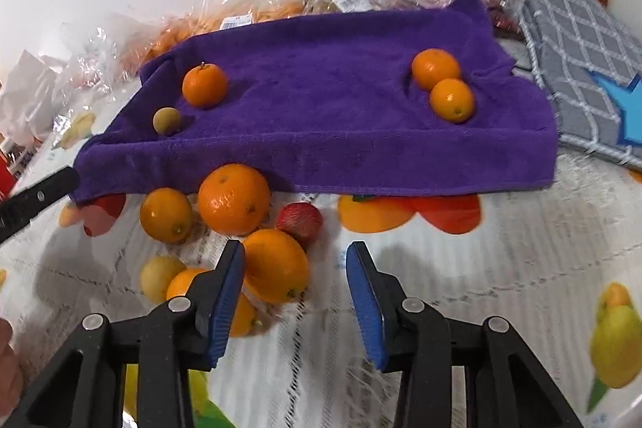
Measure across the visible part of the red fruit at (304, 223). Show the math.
Physical span ≈ 2.3 cm
Opposite edges: (282, 208), (319, 234)
Apparent span = sqrt((319 - 282)^2 + (234 - 208)^2) = 45 px
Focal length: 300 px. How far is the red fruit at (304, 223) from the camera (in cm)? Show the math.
Depth = focal length * physical span / apparent span = 300 * 2.3 / 45 = 15.3 cm
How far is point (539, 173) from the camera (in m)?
0.13
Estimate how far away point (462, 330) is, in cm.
6.1
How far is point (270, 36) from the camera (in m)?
0.31
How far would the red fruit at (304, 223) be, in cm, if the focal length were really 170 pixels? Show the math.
Depth = focal length * physical span / apparent span = 170 * 2.3 / 45 = 8.7 cm
